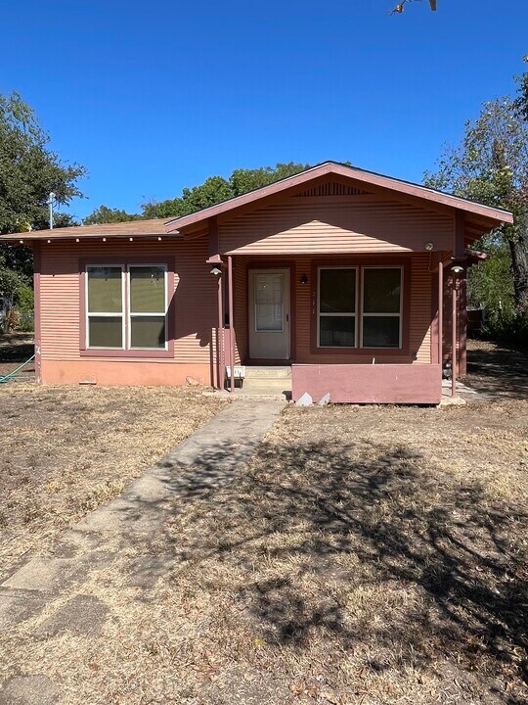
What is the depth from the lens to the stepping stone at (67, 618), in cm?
296.9
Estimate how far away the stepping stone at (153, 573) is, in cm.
349.8
